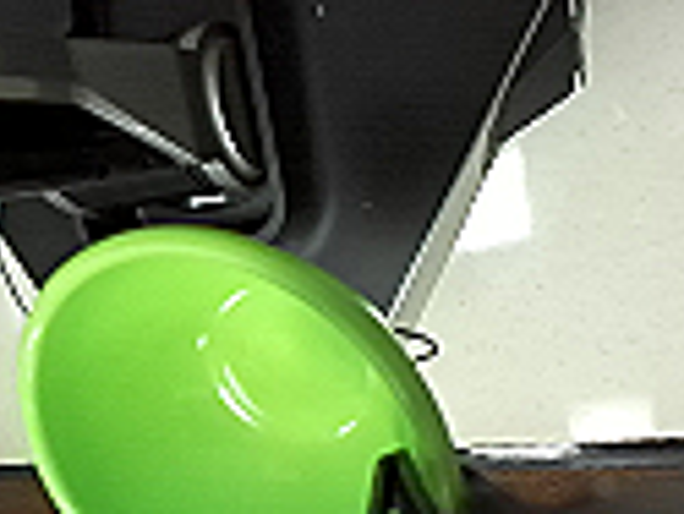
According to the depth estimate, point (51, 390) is 151 mm from the camera.
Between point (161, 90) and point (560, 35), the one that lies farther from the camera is point (560, 35).
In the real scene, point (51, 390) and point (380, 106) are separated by 309 mm, point to point.
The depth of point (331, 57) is 392 mm.
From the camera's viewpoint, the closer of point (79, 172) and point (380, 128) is point (79, 172).
